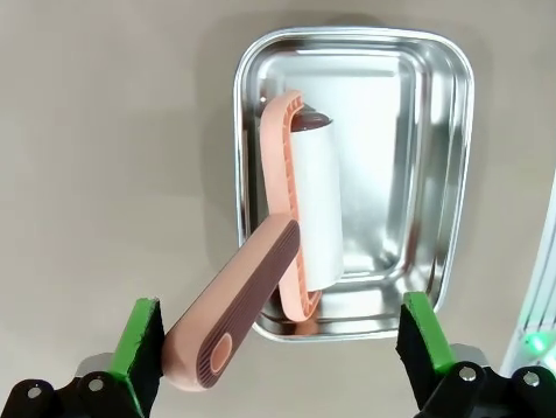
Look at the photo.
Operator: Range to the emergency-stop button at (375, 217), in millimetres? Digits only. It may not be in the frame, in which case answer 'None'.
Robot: None
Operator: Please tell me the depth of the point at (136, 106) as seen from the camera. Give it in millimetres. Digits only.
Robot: 255
